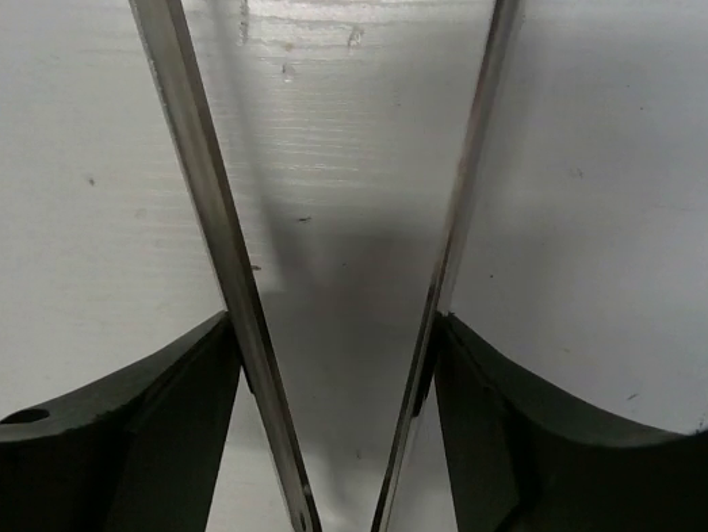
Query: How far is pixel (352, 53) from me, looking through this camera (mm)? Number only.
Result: 129
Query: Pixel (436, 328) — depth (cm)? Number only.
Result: 14.6
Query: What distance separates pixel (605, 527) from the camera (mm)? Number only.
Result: 54
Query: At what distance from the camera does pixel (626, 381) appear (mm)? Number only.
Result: 157
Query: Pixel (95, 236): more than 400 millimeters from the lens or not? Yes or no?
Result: no
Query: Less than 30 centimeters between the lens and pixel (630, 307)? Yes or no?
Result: yes
